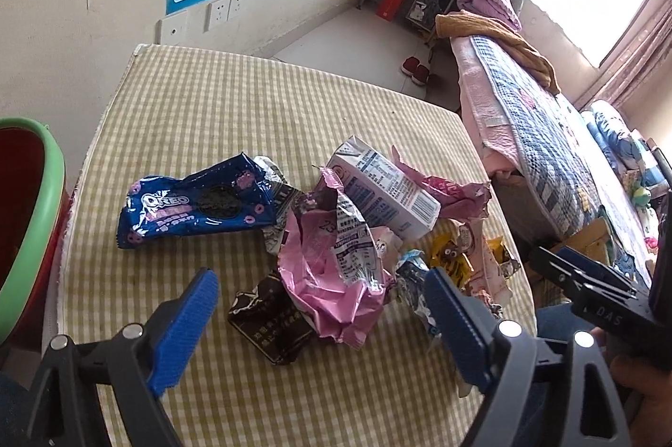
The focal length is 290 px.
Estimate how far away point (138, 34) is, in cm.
44.1
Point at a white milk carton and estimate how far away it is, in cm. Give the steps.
Location: (386, 197)
Opposite edges: (333, 154), (426, 233)
Size in pixels = √((426 - 333)² + (233 - 154)²) = 122 px
True size ≈ 10.9 cm
Depth = focal length · true size / size in pixels = 290 · 10.9 / 122 = 25.9 cm
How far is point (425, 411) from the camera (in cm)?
19.8
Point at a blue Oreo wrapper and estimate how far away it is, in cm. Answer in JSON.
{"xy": [228, 197], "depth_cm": 22.3}
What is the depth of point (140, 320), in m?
0.17
